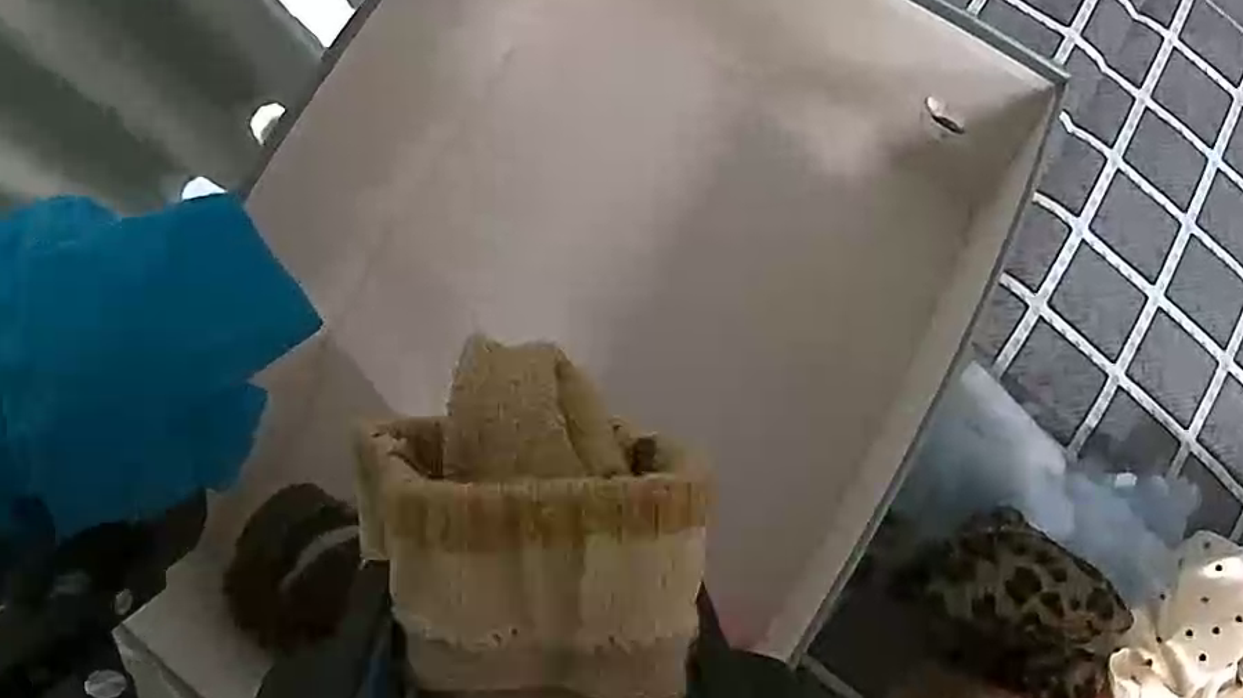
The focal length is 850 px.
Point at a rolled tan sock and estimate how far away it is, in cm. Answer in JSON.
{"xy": [534, 571], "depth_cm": 9.4}
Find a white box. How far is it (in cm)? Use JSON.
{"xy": [658, 80], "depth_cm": 32.3}
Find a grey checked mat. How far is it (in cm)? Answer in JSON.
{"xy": [1213, 0], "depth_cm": 27.7}
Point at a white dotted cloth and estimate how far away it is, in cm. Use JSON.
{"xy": [1213, 636], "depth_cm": 18.0}
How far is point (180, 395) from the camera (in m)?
0.141
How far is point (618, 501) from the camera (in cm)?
9.3
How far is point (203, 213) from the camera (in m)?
0.150
